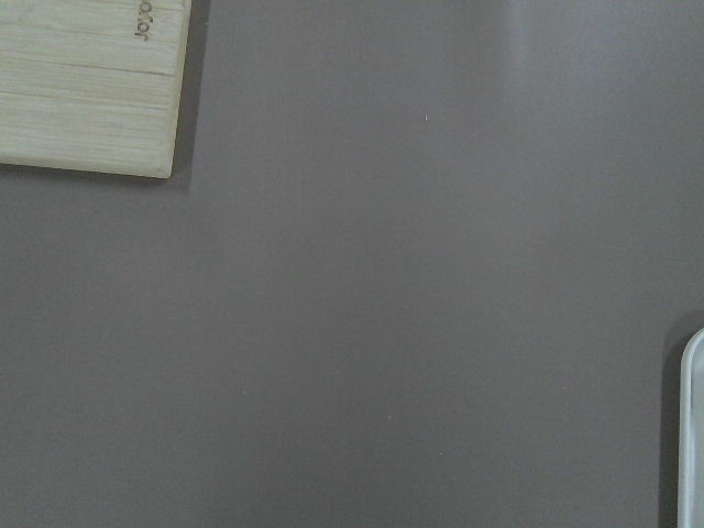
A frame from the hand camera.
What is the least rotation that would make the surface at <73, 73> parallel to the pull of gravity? around 89°
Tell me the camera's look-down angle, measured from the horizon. around 82°
